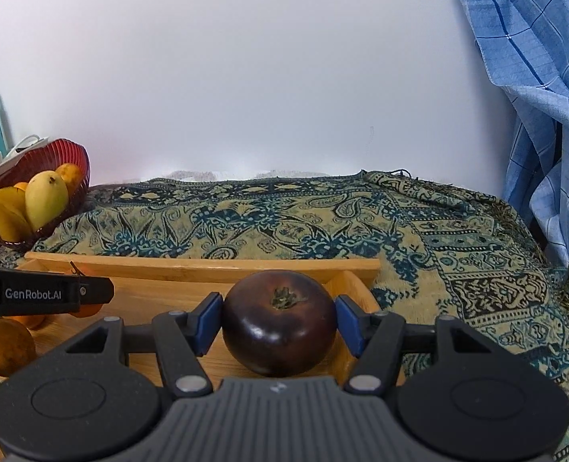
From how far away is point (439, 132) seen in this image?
47.7cm

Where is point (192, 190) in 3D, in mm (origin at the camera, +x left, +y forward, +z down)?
(148, 463, -66)

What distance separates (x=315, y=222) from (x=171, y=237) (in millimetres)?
165

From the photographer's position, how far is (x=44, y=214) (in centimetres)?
32.1

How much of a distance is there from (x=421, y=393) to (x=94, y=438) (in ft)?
0.210

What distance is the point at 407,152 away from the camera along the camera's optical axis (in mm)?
506

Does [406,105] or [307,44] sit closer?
[307,44]

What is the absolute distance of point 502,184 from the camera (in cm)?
51.3

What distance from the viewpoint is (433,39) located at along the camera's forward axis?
15.23 inches

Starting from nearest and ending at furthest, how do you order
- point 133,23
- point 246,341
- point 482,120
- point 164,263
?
point 246,341 → point 164,263 → point 133,23 → point 482,120

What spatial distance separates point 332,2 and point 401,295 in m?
0.448

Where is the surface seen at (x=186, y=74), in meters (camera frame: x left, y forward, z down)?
(0.174, 0.458, -0.279)

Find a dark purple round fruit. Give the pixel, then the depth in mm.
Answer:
(278, 321), 122 mm

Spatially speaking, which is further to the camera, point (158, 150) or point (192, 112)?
point (158, 150)

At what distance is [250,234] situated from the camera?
322 millimetres

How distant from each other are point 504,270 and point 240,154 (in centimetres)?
45.9

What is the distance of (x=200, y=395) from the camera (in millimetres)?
55

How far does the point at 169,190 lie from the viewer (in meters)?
0.462

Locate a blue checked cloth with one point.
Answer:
[542, 91]
